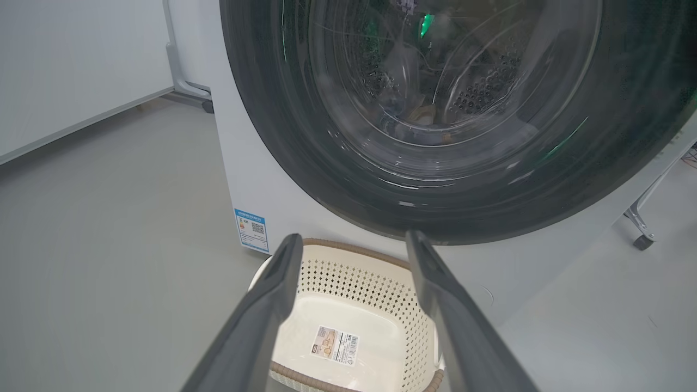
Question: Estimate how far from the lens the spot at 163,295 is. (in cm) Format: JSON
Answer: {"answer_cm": 45.4}

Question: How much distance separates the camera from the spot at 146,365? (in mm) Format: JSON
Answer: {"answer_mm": 380}

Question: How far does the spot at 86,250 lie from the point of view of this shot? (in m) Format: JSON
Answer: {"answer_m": 0.460}

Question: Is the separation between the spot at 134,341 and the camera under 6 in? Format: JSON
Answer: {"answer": false}

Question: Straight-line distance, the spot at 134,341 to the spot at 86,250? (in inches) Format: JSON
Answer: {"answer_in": 8.0}

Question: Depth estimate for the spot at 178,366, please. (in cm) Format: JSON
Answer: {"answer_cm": 39.2}

